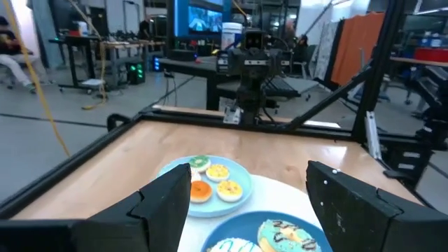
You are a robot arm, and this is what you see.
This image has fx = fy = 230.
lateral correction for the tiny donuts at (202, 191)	left
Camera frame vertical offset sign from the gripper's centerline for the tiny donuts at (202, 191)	down
